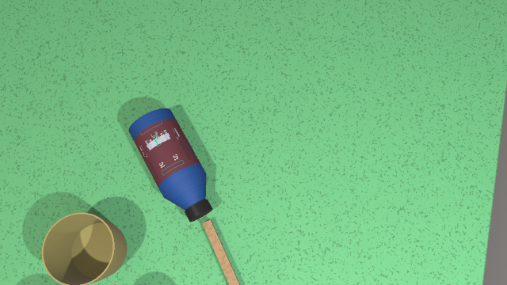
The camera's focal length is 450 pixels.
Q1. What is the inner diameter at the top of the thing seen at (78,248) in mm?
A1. 72 mm

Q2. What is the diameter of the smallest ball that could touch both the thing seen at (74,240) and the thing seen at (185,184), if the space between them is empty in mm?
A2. 62 mm

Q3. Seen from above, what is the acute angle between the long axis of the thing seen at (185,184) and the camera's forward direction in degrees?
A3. 31°

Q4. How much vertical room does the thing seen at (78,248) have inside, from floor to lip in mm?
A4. 65 mm

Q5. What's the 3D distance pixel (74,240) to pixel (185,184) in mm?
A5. 156 mm

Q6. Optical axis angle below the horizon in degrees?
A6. 76°

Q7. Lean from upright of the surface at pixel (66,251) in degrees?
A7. 6°

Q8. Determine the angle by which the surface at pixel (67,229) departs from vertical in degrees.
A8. 4°

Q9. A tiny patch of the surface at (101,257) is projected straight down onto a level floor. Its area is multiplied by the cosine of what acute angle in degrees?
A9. 0°

